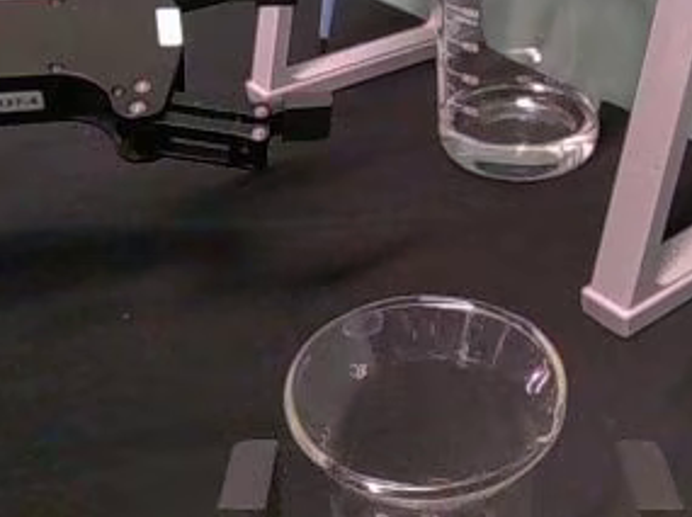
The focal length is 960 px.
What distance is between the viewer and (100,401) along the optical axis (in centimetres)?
37.3

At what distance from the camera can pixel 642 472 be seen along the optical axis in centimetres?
15.5

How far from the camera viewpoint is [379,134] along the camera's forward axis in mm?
540

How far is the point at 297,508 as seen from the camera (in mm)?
319

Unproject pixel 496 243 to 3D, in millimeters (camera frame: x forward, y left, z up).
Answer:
(442, -70, 7)

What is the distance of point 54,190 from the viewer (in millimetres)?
507

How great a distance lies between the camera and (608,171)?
491mm

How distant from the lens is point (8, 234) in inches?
18.77

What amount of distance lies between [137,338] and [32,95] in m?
0.11

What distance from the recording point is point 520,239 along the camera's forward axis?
445 millimetres

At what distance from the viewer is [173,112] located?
0.34 meters

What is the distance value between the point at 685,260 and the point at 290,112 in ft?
0.59

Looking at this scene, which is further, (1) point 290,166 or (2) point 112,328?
(1) point 290,166

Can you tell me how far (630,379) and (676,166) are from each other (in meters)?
0.08

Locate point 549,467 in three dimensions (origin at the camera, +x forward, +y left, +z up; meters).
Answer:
(0.331, -0.070, -0.071)

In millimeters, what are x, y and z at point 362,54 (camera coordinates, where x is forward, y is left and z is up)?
(611, -11, 132)

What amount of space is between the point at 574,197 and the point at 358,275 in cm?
12.3

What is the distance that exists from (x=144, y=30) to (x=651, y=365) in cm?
22.9

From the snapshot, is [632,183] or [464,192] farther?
[464,192]

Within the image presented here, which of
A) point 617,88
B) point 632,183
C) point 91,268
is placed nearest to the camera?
point 632,183

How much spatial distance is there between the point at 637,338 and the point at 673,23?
126 millimetres

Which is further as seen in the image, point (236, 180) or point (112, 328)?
point (236, 180)

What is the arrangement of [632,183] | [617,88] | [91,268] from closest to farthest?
[632,183] < [91,268] < [617,88]
